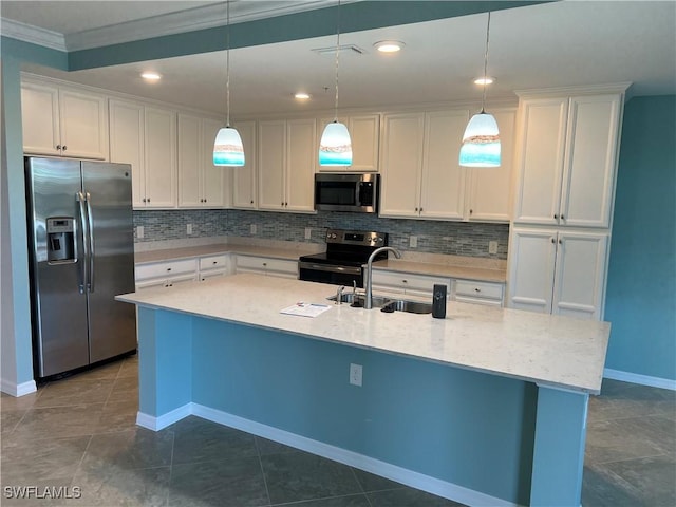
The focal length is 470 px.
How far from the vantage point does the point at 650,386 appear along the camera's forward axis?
3.96 metres

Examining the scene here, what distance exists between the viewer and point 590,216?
11.9 ft

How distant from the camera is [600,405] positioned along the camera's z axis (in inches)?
140

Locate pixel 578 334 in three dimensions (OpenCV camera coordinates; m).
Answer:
(1.20, 0.40, 2.36)

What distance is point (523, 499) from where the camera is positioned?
2.23 m

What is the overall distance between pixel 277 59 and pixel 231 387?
2.13 metres

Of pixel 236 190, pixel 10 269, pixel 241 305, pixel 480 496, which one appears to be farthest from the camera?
pixel 236 190

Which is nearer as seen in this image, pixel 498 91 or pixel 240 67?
pixel 240 67

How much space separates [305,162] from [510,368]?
369 cm

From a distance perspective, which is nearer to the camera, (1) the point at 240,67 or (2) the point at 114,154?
(1) the point at 240,67

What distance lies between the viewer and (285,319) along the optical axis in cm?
248

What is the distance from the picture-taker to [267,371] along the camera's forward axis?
294 centimetres

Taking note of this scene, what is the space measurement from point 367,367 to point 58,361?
258 centimetres

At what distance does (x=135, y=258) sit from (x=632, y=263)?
4.45 m

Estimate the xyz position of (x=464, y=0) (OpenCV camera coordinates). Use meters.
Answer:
(0.58, -1.16, 2.16)

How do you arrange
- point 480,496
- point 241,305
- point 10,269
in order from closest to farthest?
1. point 480,496
2. point 241,305
3. point 10,269

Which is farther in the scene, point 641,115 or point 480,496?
point 641,115

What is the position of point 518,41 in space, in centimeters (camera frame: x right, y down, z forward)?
(95, -112, 250)

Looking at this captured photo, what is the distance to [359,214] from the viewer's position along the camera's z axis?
5199 millimetres

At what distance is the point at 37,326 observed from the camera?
11.6 feet

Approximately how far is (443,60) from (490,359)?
1.87 meters

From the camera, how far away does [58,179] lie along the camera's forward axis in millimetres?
3529

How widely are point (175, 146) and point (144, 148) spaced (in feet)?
1.32
